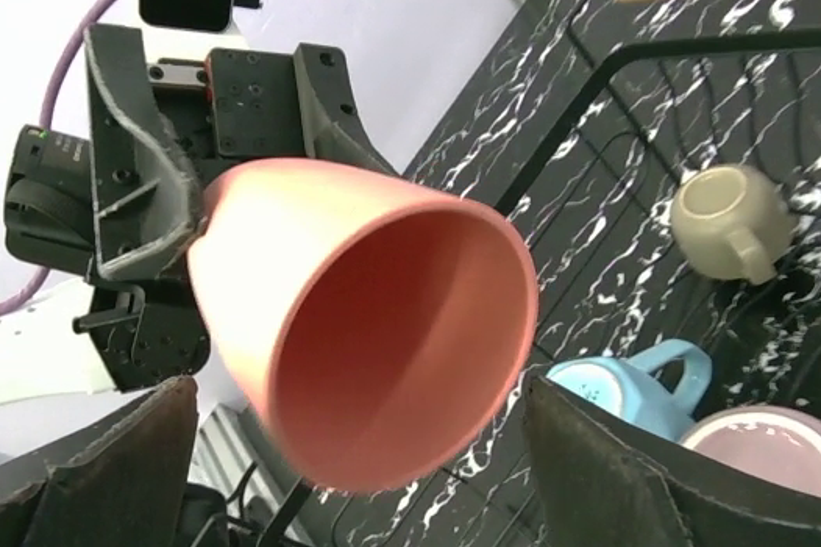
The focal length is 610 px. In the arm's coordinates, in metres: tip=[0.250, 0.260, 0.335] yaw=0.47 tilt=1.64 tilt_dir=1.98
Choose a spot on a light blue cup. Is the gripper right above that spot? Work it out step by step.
Light blue cup: pixel (621, 385)
Going straight down, the gripper lands at: (354, 389)
Offset right in the picture ≈ 0.015 m
Offset up in the picture ≈ 0.099 m
Picture right, in the arm's axes = (cos(yaw), sin(yaw)) = (cos(0.47), sin(0.47)) = (0.892, 0.453)
Picture up, in the arm's axes = (-sin(yaw), cos(yaw)) = (-0.453, 0.892)
Move = offset right · picture right + offset up · picture up = 0.015 · (0.892, 0.453) + 0.099 · (-0.453, 0.892) = (-0.031, 0.095) m
New position = tip + move = (0.250, 0.260) + (-0.031, 0.095) = (0.219, 0.355) m
Distance to move = √((-0.031)² + 0.095²) = 0.100 m
Lined up (within 0.02 m)? 0.100 ≥ 0.02, so no
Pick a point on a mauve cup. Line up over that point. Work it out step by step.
Mauve cup: pixel (778, 444)
Going straight down, the gripper lands at: (354, 389)
Offset right in the picture ≈ 0.063 m
Offset up in the picture ≈ 0.054 m, ignoring height (the point only appears below the landing spot because of the viewpoint)
Picture right, in the arm's axes = (cos(yaw), sin(yaw)) = (cos(0.47), sin(0.47)) = (0.892, 0.453)
Picture up, in the arm's axes = (-sin(yaw), cos(yaw)) = (-0.453, 0.892)
Move = offset right · picture right + offset up · picture up = 0.063 · (0.892, 0.453) + 0.054 · (-0.453, 0.892) = (0.032, 0.077) m
New position = tip + move = (0.250, 0.260) + (0.032, 0.077) = (0.282, 0.337) m
Distance to move = √(0.032² + 0.077²) = 0.083 m
Lined up already (within 0.02 m)? 0.083 ≥ 0.02, so no
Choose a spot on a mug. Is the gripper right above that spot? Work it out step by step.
Mug: pixel (732, 224)
Going straight down, the gripper lands at: (354, 389)
Offset right in the picture ≈ 0.100 m
Offset up in the picture ≈ 0.208 m
Picture right, in the arm's axes = (cos(yaw), sin(yaw)) = (cos(0.47), sin(0.47)) = (0.892, 0.453)
Picture up, in the arm's axes = (-sin(yaw), cos(yaw)) = (-0.453, 0.892)
Move = offset right · picture right + offset up · picture up = 0.100 · (0.892, 0.453) + 0.208 · (-0.453, 0.892) = (-0.005, 0.231) m
New position = tip + move = (0.250, 0.260) + (-0.005, 0.231) = (0.245, 0.491) m
Distance to move = √((-0.005)² + 0.231²) = 0.231 m
Lined up (within 0.02 m)? 0.231 ≥ 0.02, so no
